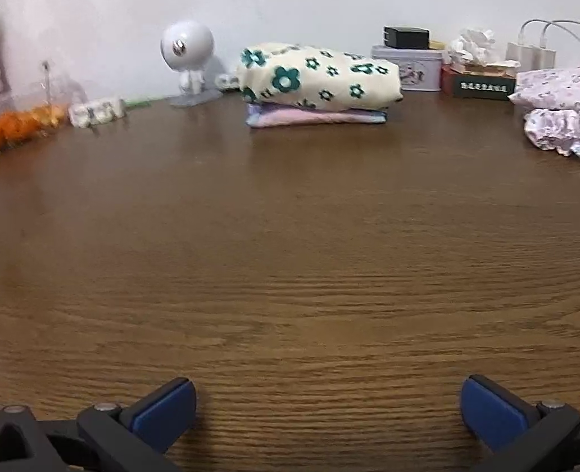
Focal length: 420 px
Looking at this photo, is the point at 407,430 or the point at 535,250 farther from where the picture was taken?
the point at 535,250
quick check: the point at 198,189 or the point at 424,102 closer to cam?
the point at 198,189
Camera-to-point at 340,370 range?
16.9 cm
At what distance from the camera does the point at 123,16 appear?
65.4 cm
